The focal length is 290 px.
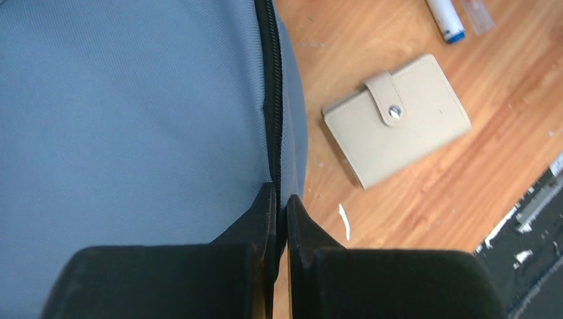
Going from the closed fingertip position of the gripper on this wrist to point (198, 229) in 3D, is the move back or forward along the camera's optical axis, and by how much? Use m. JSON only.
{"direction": "forward", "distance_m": 0.070}

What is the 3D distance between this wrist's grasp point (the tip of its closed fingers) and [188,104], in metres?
0.109

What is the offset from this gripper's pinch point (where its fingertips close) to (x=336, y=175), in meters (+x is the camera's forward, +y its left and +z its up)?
(0.108, -0.046, 0.007)

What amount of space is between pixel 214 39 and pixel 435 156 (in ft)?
0.684

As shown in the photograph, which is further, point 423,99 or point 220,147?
point 423,99

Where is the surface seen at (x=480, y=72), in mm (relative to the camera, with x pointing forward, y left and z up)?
(253, -173, 80)

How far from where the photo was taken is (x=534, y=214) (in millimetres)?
260

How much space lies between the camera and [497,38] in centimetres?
25.2

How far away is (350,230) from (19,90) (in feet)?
0.927

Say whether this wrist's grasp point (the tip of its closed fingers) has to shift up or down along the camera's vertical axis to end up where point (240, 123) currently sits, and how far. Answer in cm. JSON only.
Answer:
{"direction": "up", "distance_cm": 4.6}

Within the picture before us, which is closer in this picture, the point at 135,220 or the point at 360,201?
the point at 135,220

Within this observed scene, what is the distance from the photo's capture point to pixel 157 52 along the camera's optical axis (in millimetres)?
201

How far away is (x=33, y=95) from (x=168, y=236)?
0.143m

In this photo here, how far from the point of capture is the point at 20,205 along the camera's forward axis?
0.221 m

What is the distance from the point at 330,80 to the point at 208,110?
0.366ft

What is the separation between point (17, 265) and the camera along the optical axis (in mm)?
227

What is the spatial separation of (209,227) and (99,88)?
0.130 meters

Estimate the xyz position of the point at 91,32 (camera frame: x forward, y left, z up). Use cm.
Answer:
(20.0, 13.8, 9.2)

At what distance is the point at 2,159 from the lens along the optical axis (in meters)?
0.215

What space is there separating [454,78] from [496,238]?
0.498 ft

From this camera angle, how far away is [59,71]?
205mm

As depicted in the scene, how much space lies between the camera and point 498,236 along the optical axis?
26.1 cm

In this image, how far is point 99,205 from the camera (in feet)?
0.729

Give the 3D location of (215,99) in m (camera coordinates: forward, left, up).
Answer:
(0.204, 0.051, 0.045)
